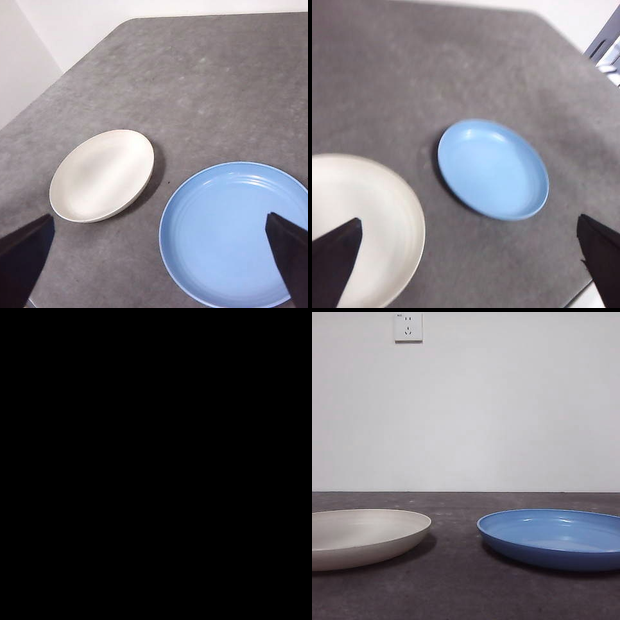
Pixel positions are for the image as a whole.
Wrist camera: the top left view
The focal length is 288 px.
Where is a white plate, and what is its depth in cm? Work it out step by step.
Location: (102, 174)
Endpoints: (53, 209), (151, 144)
Size in pixels = sqrt((151 - 53)^2 + (209 - 144)^2) = 118 px
Physical size ≈ 19.9 cm
Distance = focal length * physical size / size in pixels = 288 * 19.9 / 118 = 48.6 cm
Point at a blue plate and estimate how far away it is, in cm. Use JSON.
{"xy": [238, 231], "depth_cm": 37.8}
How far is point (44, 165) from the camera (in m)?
0.616
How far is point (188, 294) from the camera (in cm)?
35.4
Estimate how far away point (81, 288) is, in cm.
40.4
